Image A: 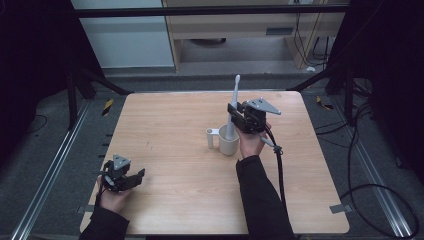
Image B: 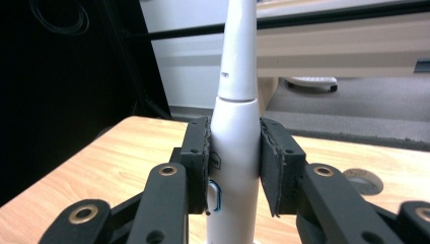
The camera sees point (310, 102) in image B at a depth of 156.9 cm.
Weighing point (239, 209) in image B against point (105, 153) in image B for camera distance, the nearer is point (239, 209) in image B.
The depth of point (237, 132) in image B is 8.8 cm.
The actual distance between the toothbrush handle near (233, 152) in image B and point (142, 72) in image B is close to 144.1 cm.
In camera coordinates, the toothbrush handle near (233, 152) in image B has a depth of 8.9 cm.
